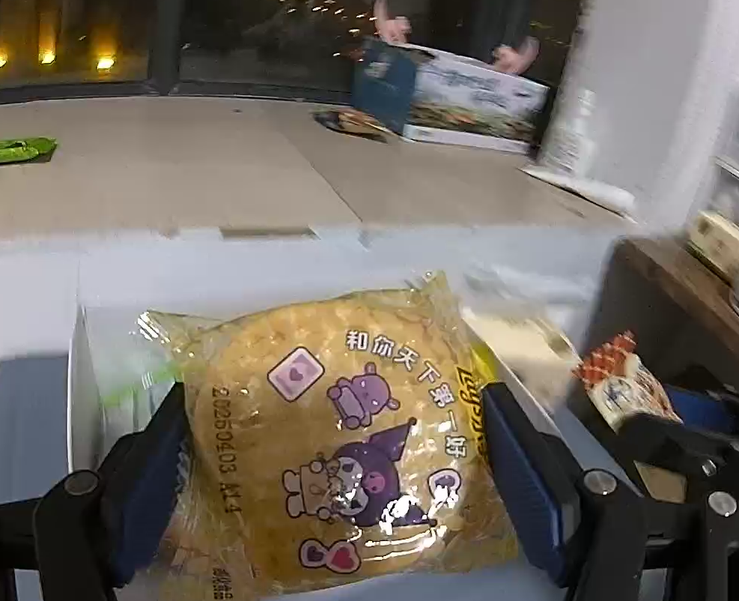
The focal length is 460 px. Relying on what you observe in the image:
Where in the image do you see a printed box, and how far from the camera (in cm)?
[478,101], 77.0 cm

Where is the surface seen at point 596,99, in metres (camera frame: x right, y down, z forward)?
(0.438, -0.371, 0.737)

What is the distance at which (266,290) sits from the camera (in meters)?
0.441

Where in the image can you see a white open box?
[81, 386]

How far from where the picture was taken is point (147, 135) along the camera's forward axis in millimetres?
547

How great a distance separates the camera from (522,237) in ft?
1.852

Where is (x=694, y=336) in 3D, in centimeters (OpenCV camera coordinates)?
(80.9, 10.5, 93.6)

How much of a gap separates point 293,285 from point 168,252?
12.9 centimetres

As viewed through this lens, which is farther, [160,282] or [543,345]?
[543,345]

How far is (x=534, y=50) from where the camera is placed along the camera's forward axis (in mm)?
776

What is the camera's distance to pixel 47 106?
596 millimetres

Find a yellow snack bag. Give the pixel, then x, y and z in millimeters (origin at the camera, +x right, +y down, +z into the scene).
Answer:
(351, 468), at (-4, 39, 103)

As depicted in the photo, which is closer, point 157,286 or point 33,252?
point 33,252

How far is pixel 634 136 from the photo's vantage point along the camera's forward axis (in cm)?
68.4

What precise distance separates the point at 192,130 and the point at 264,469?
61.3 centimetres

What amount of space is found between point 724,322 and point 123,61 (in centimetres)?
109.5

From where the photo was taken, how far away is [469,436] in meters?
0.109

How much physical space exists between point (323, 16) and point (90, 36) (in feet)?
1.529

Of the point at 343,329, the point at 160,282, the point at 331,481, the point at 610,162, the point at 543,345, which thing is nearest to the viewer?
the point at 331,481

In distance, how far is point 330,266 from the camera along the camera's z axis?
0.459m
